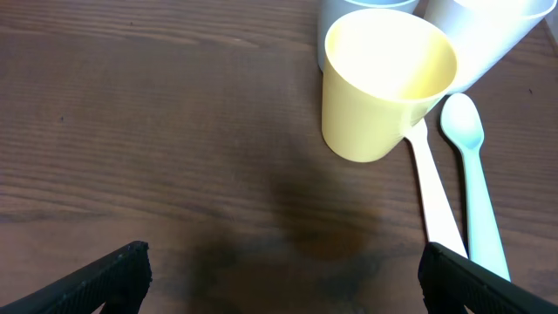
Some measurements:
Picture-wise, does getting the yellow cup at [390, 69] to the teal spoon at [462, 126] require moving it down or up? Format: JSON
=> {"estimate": "down"}
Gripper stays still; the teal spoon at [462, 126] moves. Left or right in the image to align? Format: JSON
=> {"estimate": "left"}
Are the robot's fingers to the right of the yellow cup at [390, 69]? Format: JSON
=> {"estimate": false}
